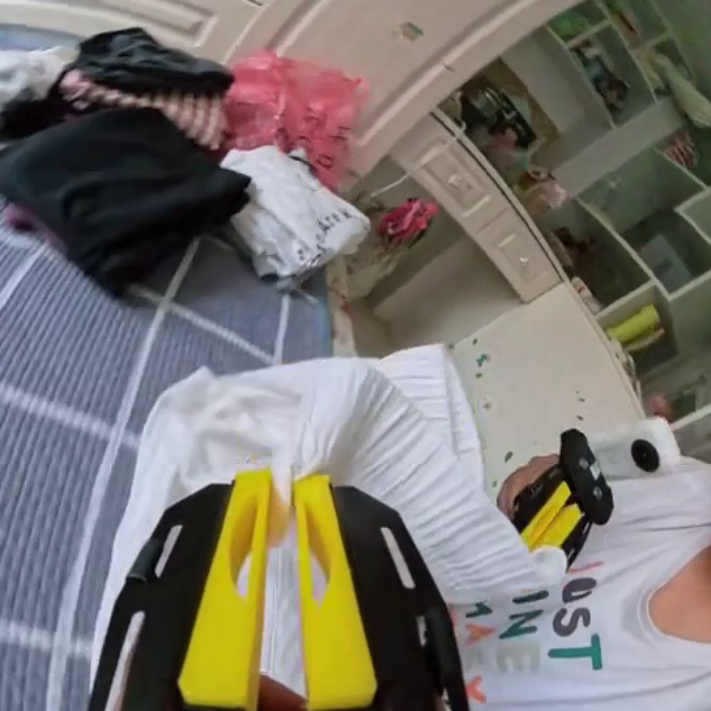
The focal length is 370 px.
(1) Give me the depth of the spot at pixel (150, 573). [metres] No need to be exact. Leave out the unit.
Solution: 0.06
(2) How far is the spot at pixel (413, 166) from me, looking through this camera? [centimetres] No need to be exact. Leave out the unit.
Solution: 111
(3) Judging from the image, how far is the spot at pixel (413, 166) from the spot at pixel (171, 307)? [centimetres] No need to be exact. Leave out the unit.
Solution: 98
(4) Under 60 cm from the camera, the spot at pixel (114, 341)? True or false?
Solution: true
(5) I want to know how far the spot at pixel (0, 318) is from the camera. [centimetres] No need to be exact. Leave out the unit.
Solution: 23
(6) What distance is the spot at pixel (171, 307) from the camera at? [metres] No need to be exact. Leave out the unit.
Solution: 0.38
